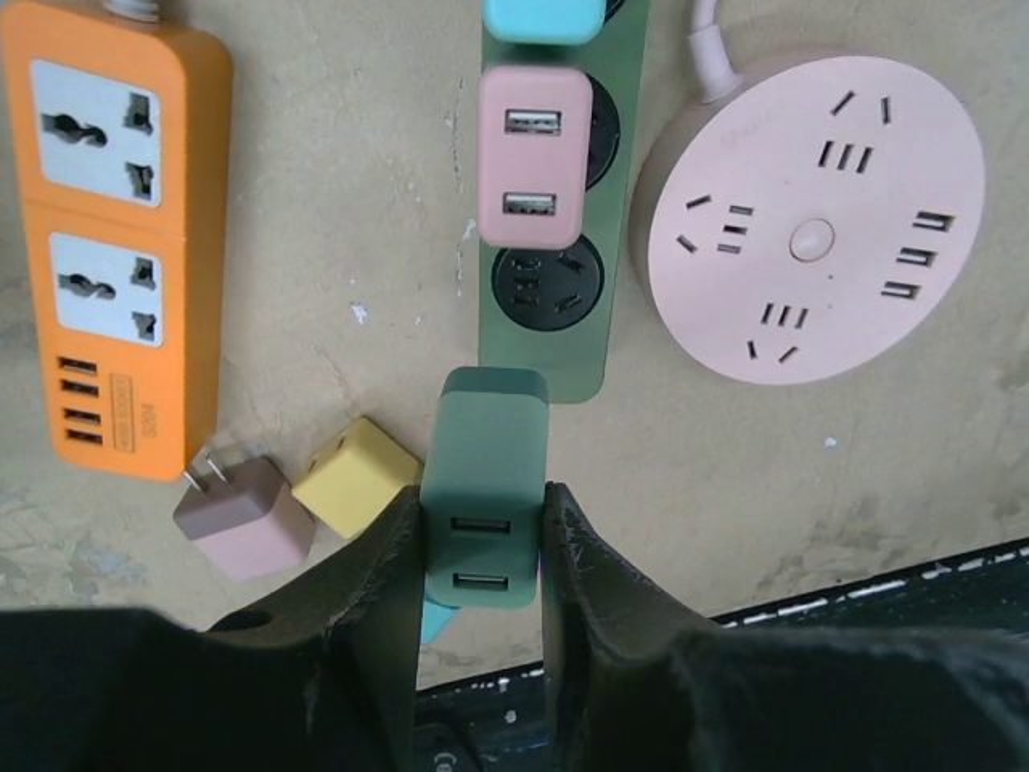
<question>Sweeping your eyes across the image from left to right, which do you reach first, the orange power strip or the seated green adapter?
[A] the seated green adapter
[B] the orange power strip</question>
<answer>B</answer>
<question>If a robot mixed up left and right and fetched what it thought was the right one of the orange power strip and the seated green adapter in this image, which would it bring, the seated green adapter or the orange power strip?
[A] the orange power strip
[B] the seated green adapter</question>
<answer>A</answer>
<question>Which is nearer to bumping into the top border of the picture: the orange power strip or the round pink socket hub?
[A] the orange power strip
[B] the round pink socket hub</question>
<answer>A</answer>
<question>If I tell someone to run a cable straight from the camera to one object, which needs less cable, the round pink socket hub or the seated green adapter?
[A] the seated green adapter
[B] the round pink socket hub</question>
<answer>A</answer>
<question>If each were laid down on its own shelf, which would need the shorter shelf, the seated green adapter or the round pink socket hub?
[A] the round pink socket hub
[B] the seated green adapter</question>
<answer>B</answer>
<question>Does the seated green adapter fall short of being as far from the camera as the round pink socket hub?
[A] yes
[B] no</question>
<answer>A</answer>
